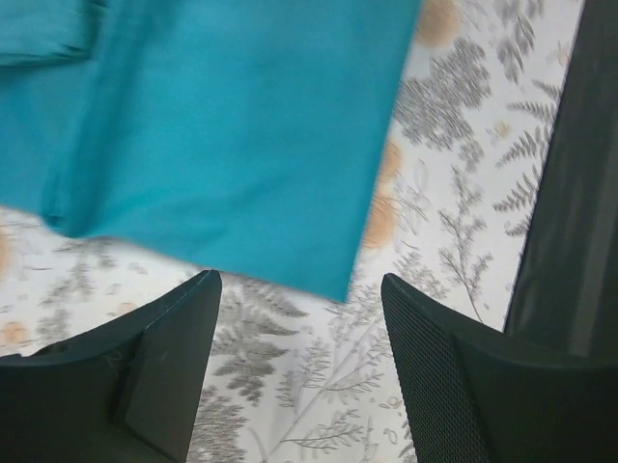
Question: The teal cloth at pixel (215,137) — how far ahead of the fingertips along the approach axis (inches)? Leave out the unit.
Answer: 4.2

Question: Where does the teal cloth at pixel (215,137) sit, left or right, with respect to the gripper?
Answer: left

